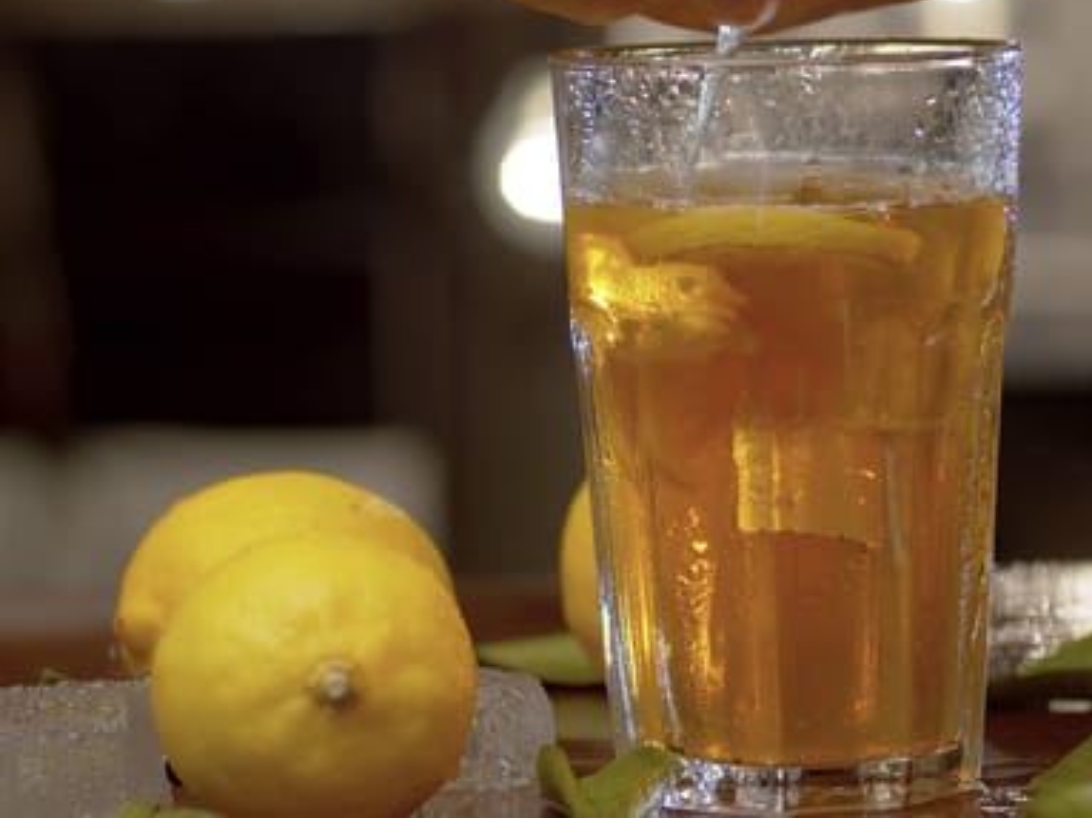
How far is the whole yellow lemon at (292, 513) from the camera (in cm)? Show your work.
Edge pixels: (111, 634), (437, 544)
True span ≈ 6.5 cm
Span in the image = √((437 − 111)² + (634 − 544)²) = 338 px
Focal length ≈ 4600 px
Depth = focal length × true span ÷ span in the image = 4600 × 6.5 ÷ 338 = 88.5 cm
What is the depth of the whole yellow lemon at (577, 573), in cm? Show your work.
Edge pixels: (583, 481), (596, 666)
True span ≈ 3.8 cm
Span in the image = √((596 − 583)² + (666 − 481)²) = 185 px
Depth = focal length × true span ÷ span in the image = 4600 × 3.8 ÷ 185 = 94.5 cm
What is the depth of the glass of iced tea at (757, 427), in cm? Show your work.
Edge pixels: (786, 39), (786, 817)
True span ≈ 14.3 cm
Span in the image = 817 − 39 = 778 px
Depth = focal length × true span ÷ span in the image = 4600 × 14.3 ÷ 778 = 84.6 cm
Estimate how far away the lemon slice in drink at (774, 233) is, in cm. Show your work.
Edge pixels: (630, 235), (921, 239)
True span ≈ 5.2 cm
Span in the image = √((921 − 630)² + (239 − 235)²) = 291 px
Depth = focal length × true span ÷ span in the image = 4600 × 5.2 ÷ 291 = 82.2 cm
